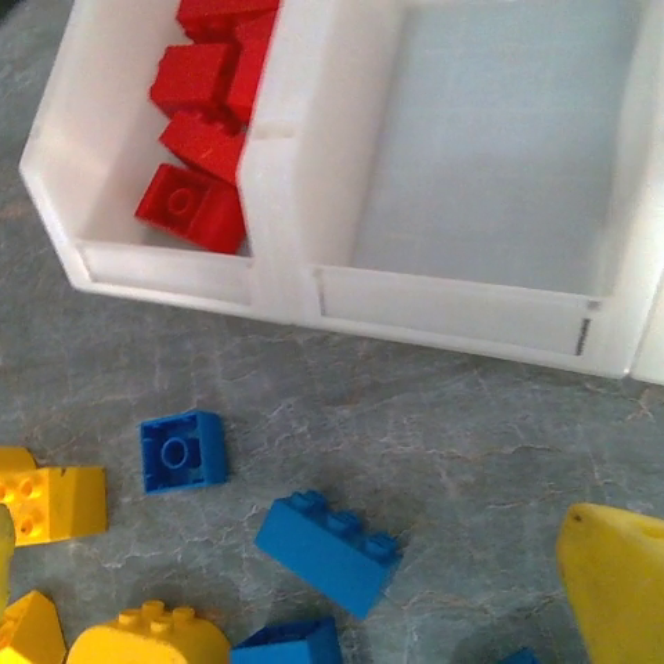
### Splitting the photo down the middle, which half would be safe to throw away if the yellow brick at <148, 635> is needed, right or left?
Right.

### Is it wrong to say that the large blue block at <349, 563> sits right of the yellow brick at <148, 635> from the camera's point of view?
No.

